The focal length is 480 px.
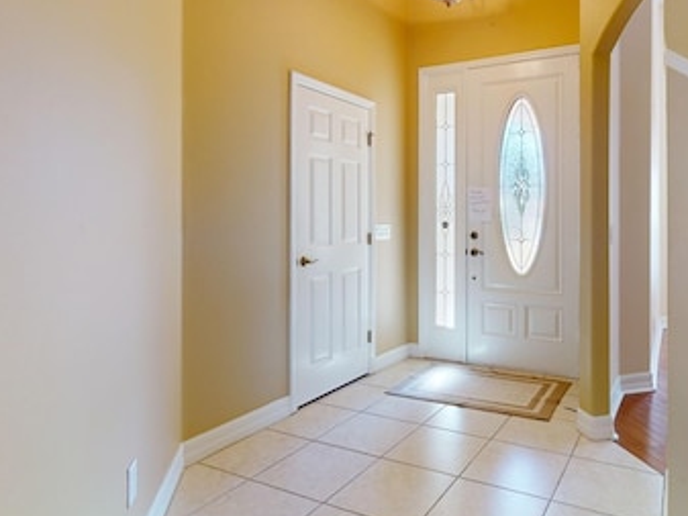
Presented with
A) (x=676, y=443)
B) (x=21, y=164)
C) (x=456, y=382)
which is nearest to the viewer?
(x=676, y=443)

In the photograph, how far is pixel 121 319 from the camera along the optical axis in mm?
1823

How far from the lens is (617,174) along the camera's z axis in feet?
8.87

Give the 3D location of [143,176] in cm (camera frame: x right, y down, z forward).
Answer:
(-72, -32, 202)

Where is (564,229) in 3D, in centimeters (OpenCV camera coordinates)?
(167, -21, 334)

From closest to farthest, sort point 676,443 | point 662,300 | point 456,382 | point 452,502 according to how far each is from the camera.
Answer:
point 676,443 < point 452,502 < point 456,382 < point 662,300

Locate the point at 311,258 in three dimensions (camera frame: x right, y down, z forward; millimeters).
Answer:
(-170, -12, 3305)

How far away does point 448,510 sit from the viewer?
204cm

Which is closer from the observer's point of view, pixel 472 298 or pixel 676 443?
pixel 676 443

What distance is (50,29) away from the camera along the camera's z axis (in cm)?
134

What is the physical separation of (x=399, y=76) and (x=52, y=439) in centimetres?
348

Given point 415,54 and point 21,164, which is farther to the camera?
point 415,54

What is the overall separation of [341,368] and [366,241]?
3.09 feet

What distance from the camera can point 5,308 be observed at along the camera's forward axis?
3.96 ft

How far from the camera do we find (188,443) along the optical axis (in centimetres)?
265

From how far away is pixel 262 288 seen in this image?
9.85 ft

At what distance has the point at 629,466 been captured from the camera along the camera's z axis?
7.20 feet

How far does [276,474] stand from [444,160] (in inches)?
103

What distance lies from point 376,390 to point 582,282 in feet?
5.44

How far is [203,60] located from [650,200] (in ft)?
9.88

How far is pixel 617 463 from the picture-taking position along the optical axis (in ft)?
7.30

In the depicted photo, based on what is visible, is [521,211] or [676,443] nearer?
[676,443]

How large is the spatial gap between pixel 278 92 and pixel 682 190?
2.58 meters
